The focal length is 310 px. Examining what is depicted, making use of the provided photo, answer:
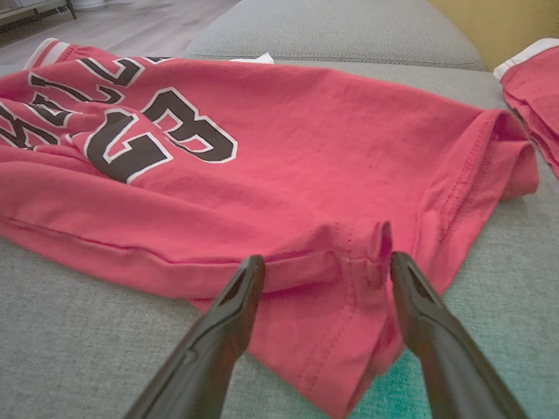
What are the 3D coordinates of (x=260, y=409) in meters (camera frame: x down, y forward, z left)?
(0.069, 0.102, 0.007)

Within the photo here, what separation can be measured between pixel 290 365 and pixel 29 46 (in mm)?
2673

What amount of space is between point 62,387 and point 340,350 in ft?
0.335

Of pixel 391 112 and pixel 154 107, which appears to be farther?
pixel 154 107

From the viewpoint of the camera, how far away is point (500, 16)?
0.521m

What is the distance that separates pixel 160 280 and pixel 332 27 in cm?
56.7

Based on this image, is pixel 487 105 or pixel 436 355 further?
pixel 487 105

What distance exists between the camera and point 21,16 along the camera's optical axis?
8.107 ft

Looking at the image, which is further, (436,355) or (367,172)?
(367,172)

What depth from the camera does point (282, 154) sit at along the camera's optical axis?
0.620 feet

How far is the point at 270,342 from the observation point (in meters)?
0.112

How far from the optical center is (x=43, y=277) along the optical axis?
14.8 centimetres

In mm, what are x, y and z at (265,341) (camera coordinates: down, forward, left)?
(49, 112, 5)

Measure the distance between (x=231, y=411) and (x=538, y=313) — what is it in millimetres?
127

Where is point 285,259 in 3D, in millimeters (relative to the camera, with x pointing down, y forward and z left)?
(19, 116, -2)

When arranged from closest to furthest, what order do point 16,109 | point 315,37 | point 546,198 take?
point 546,198
point 16,109
point 315,37

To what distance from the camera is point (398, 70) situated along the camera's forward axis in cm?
32.4

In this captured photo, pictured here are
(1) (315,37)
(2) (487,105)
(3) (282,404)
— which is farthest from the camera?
(1) (315,37)

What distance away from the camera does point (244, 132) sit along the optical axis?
0.668 feet

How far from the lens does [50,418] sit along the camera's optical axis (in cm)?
10.9

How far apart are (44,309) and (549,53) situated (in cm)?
36.4

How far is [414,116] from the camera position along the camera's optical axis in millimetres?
170

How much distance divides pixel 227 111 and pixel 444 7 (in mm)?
934
